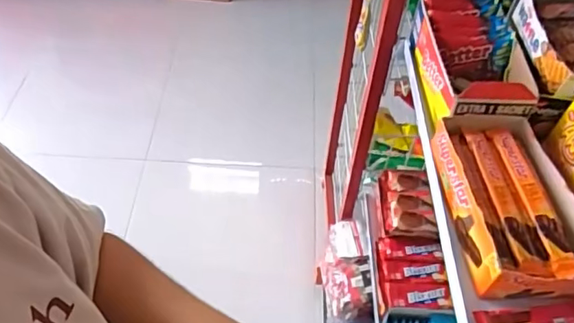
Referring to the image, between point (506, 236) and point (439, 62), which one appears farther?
point (439, 62)

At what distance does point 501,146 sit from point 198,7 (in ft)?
7.095

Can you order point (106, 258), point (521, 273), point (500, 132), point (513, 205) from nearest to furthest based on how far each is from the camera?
point (106, 258), point (521, 273), point (513, 205), point (500, 132)

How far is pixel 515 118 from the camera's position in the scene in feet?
2.169

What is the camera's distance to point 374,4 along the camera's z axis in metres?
0.952

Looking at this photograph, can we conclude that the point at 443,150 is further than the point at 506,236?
Yes

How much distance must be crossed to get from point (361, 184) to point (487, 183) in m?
0.593

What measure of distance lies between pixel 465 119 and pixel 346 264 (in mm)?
611

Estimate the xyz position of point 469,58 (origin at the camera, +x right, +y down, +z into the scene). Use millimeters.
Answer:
(246, -141, 725)

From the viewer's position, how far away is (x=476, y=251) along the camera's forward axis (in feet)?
1.850

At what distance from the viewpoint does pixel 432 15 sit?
29.12 inches

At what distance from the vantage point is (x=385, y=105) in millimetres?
1261

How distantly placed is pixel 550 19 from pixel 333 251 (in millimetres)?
718

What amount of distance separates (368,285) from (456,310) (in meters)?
0.272

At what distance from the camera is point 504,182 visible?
0.612 meters

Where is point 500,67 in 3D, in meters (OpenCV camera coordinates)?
(0.285, -0.128, 0.722)

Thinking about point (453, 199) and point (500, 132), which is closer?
point (453, 199)

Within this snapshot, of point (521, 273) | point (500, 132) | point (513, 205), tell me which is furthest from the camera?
point (500, 132)

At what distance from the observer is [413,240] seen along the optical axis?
99.6cm

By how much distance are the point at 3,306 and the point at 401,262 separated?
826 mm

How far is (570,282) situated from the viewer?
531 mm

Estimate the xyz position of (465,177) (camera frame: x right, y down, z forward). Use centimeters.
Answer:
(19.8, 1.8, 59.9)

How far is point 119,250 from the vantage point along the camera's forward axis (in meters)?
0.419
